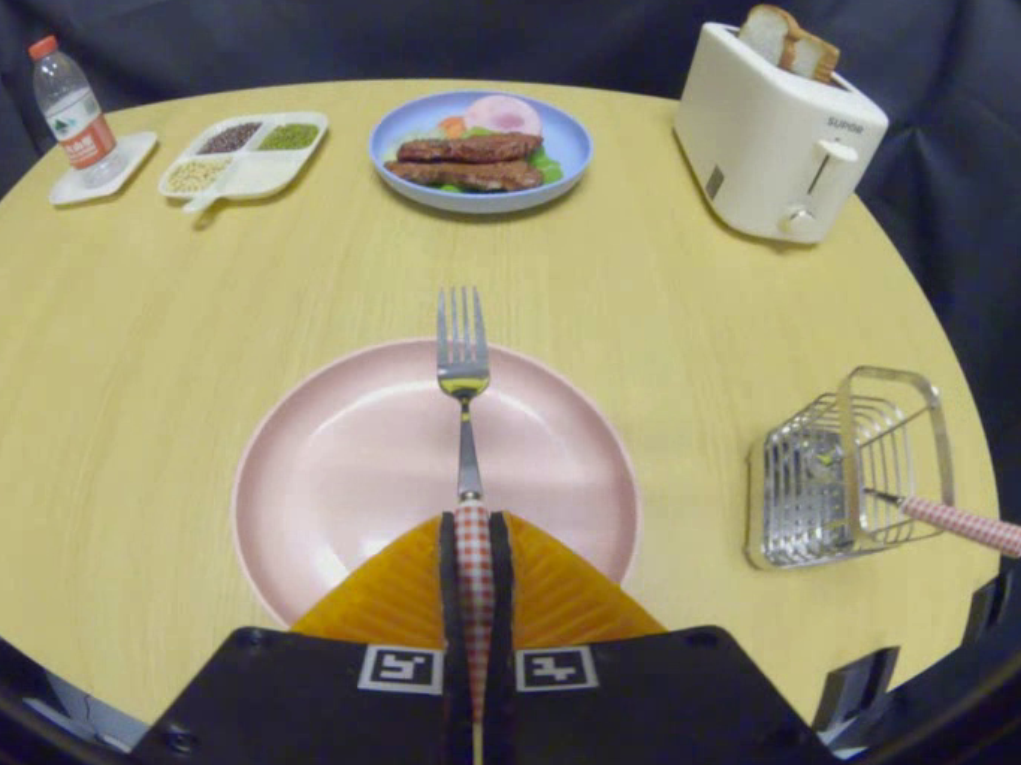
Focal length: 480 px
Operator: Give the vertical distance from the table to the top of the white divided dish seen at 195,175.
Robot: 19 mm
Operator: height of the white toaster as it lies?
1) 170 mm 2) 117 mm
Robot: 1
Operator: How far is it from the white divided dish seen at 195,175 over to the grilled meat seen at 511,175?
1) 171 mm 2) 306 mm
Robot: 2
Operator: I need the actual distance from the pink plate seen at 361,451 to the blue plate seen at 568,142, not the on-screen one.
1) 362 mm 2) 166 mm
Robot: 1
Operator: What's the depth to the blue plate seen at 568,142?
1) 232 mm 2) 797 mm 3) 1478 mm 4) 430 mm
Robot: 4
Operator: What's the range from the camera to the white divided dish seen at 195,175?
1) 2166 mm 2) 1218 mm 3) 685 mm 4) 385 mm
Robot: 4
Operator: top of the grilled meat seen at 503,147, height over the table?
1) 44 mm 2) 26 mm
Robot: 1
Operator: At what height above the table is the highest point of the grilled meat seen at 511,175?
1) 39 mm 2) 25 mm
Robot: 1
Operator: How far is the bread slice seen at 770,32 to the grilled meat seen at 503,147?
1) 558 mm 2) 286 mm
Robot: 2
